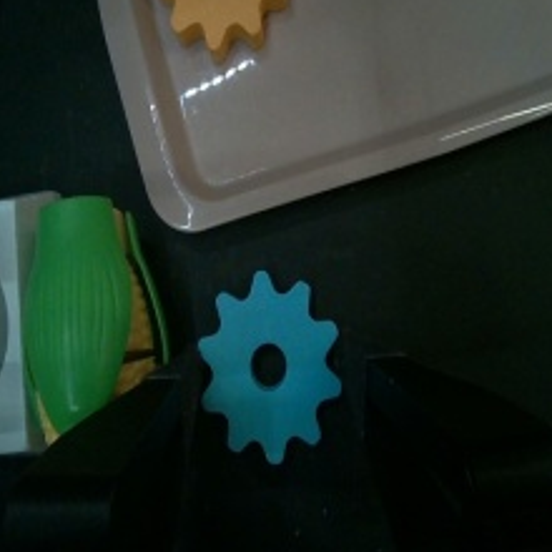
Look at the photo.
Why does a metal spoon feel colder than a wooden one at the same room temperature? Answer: Metal conducts heat away from your hand faster than wood does.
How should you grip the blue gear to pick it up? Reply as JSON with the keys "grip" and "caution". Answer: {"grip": "close the fingers on opposite sides of the outer rim", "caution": "squeeze gently so the teeth don't slip or get bent"}
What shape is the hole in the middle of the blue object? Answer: The hole is round, looking slightly oval in this view.
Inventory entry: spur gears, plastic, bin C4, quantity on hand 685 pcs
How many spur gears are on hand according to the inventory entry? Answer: 685 pcs
From the point @ (342, 84), how far is point (76, 176)? Answer: About 10.5cm.
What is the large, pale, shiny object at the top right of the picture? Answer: A tray
Along the viewing direction, how far away is point (76, 176)? Answer: About 15.0cm.
Could you estimate how far the point @ (342, 84) is from the camera? Answer: About 14.8cm.
